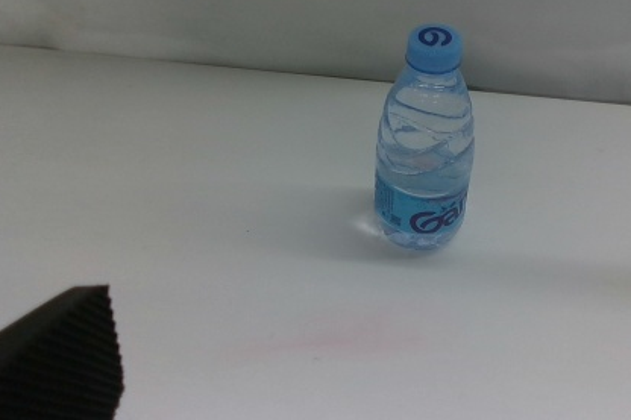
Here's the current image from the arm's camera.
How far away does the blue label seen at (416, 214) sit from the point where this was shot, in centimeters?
around 45.8 centimeters
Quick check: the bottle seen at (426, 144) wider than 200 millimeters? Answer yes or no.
no
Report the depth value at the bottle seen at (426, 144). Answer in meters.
around 0.428 meters
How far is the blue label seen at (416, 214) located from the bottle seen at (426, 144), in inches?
around 2.2 inches
